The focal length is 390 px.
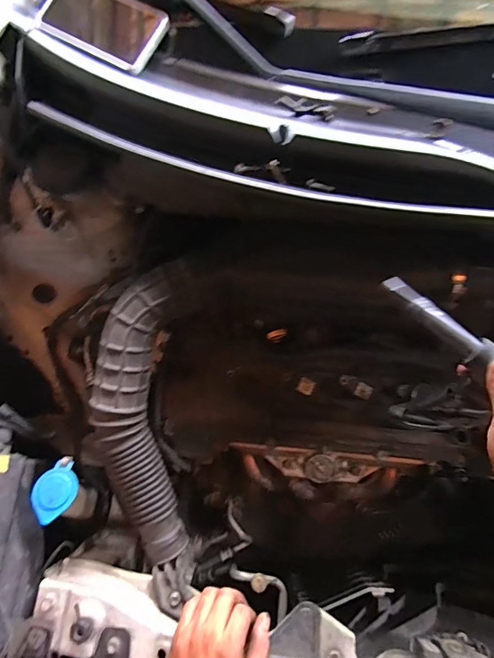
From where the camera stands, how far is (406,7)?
109.5cm

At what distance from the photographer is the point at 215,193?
19.34 inches

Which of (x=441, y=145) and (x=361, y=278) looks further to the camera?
(x=361, y=278)

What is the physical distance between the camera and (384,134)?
18.20 inches

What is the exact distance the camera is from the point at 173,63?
499mm

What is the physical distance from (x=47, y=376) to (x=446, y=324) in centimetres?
60.1

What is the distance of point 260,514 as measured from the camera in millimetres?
1155

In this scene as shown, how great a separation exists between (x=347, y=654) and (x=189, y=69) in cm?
73.8

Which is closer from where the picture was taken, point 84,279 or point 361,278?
point 361,278

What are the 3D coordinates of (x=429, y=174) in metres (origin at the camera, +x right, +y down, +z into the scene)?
(0.220, -0.187, 0.471)

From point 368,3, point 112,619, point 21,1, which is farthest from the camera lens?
point 368,3

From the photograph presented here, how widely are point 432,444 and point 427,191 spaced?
13.50 inches

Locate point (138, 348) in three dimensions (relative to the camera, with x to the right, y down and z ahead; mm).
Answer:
(-138, 25, 492)

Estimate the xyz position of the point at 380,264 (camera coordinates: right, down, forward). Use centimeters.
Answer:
(17.7, -8.6, 52.0)

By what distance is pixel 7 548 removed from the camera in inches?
18.54

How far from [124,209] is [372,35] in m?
0.40

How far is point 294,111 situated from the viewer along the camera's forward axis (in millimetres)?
456

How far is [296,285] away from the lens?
0.55 metres

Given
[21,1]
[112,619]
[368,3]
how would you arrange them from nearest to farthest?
[112,619] → [21,1] → [368,3]

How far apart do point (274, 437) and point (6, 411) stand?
407 millimetres

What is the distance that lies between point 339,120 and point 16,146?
49.2 centimetres

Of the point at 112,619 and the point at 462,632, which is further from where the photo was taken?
the point at 462,632

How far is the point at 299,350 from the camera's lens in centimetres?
58.1
